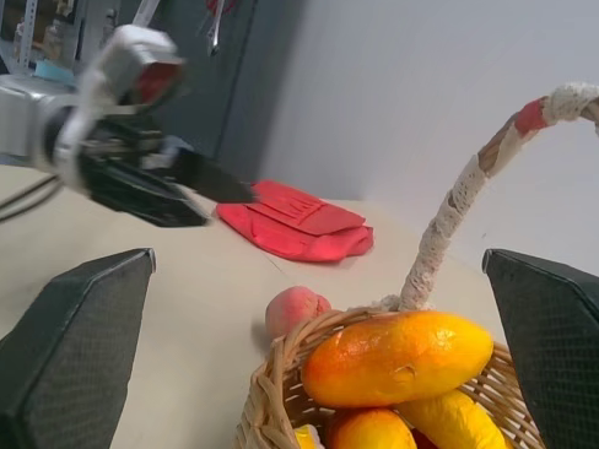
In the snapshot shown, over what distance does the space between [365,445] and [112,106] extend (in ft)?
0.774

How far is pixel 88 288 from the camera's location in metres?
0.071

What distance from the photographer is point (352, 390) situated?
0.835 feet

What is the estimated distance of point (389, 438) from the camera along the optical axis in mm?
244

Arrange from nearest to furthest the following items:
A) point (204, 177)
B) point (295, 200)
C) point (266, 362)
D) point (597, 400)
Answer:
point (597, 400), point (266, 362), point (204, 177), point (295, 200)

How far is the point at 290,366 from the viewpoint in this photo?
0.853ft

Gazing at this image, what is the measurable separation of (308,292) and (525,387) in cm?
34.5

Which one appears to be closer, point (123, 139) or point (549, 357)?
point (549, 357)

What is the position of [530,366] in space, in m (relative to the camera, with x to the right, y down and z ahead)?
(0.040, 0.024, 0.083)

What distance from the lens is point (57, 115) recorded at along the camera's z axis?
305 mm

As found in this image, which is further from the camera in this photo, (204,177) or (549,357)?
(204,177)

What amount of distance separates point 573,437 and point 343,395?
0.196m

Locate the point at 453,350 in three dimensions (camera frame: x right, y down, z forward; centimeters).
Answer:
(8.4, 6.9, 26.3)

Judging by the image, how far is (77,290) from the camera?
0.070 metres

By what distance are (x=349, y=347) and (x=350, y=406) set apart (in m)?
0.032

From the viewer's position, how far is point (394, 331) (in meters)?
0.265

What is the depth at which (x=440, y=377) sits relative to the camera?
25.8 cm

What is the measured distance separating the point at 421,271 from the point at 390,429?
0.100 m

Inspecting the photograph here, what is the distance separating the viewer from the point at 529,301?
85mm

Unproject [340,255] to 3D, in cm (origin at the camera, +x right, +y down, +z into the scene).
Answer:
(5.8, 4.4, 67.9)

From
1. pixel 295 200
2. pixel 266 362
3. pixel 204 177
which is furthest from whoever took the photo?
pixel 295 200

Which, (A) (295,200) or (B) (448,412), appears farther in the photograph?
(A) (295,200)

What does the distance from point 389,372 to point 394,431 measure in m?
0.030
